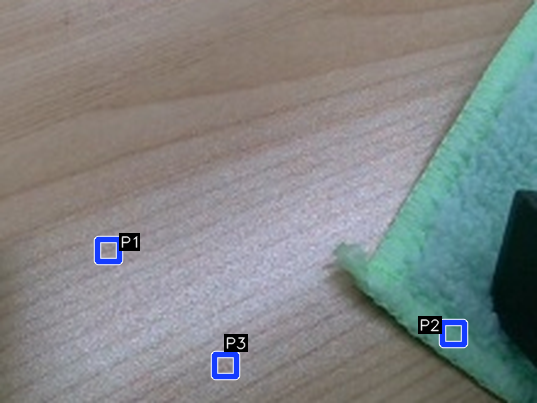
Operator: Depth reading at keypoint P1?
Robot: About 96 millimeters from the camera.
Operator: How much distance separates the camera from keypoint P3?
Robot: Depth: 91 millimeters.
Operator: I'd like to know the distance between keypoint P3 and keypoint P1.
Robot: Close to 30 millimeters.
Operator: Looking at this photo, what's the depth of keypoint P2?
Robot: Somewhere near 91 millimeters.
